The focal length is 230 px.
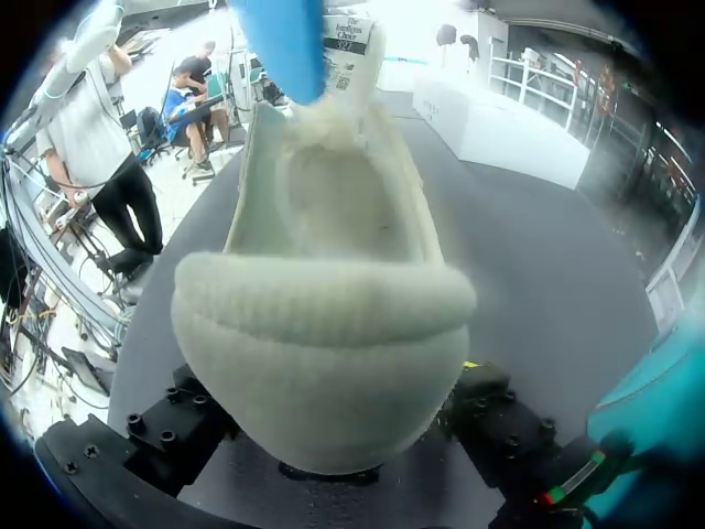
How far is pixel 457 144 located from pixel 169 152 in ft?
14.795

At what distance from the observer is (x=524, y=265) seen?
6.53 inches

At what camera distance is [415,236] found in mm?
76

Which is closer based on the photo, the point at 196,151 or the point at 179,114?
the point at 179,114

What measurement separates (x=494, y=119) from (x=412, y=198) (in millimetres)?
298

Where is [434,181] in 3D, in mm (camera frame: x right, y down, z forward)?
(105, -100, 249)

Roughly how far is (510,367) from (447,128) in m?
0.366

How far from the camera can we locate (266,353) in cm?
4.3

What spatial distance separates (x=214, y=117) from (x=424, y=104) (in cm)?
213.2

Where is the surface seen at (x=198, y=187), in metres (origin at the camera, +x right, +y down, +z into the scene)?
(-1.398, -0.743, 1.809)

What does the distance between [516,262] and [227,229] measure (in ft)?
0.900

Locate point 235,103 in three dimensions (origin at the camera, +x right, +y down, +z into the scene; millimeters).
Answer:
(-1032, -1523, 1601)

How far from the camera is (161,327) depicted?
0.140 metres

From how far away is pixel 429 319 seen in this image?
0.152ft

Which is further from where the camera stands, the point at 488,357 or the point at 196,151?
the point at 196,151

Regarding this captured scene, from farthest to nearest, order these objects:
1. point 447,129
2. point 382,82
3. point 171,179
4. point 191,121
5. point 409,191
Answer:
1. point 171,179
2. point 191,121
3. point 382,82
4. point 447,129
5. point 409,191

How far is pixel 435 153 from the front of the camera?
304 mm

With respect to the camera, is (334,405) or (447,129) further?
(447,129)

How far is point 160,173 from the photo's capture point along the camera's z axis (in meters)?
2.290

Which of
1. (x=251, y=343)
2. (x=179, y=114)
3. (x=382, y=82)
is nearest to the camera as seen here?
(x=251, y=343)

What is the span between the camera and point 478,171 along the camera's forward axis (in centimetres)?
27.3

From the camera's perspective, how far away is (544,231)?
19.4 cm

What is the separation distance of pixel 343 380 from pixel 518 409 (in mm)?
61
